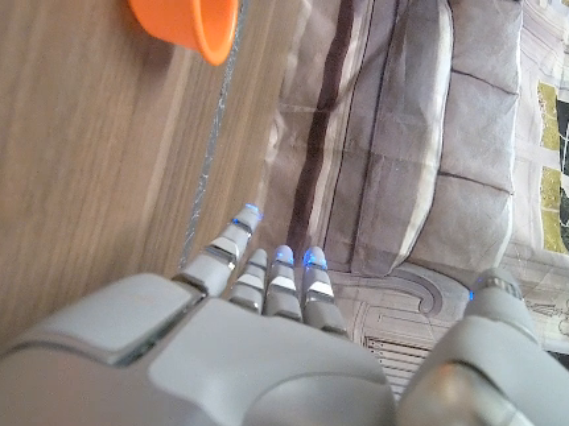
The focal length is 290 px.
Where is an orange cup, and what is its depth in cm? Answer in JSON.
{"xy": [193, 24], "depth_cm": 14.0}
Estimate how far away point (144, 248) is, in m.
0.205
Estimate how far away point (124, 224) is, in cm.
17.7
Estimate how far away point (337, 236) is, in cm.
51.7
